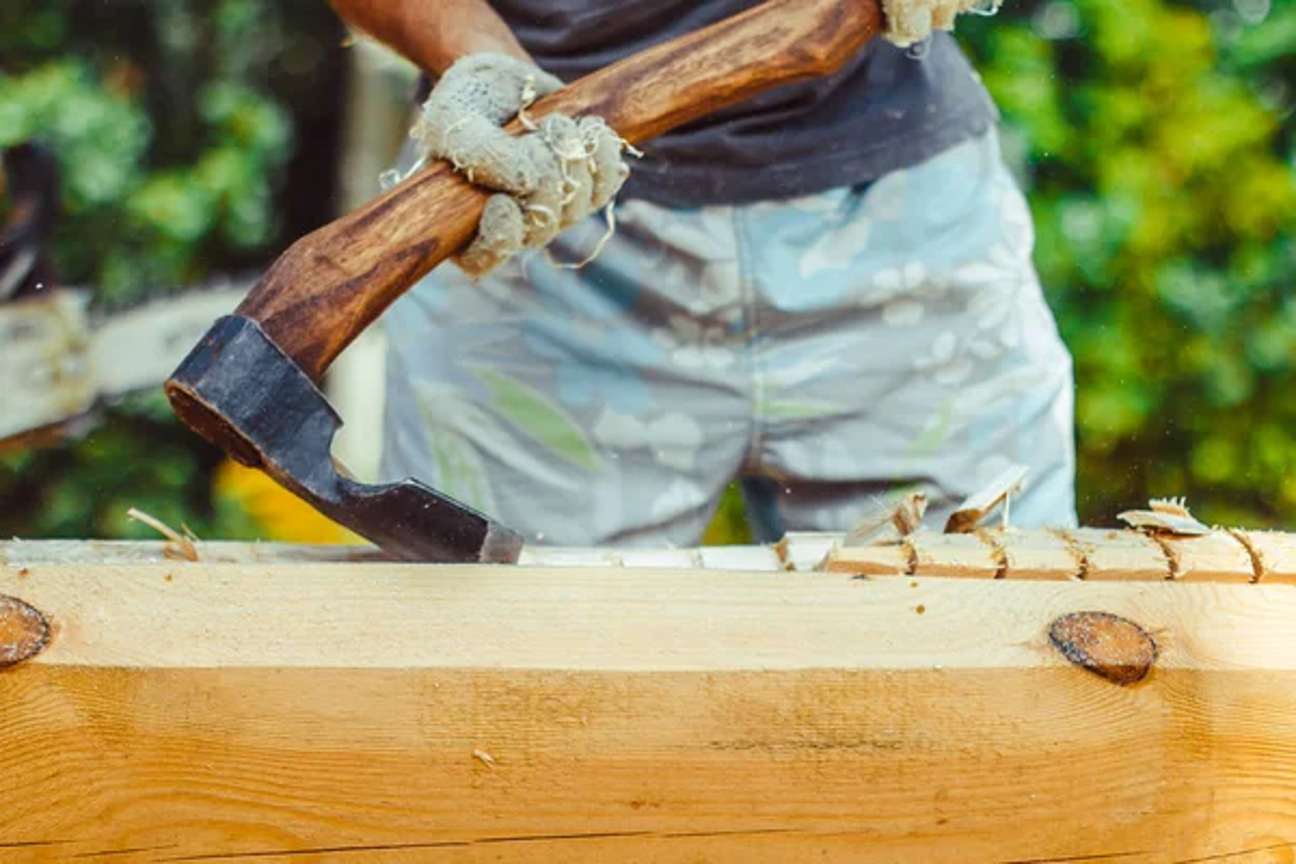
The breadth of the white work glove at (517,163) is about eleven centimetres.
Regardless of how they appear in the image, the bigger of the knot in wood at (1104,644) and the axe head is the axe head.
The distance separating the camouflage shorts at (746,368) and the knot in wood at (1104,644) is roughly forty-three centimetres.
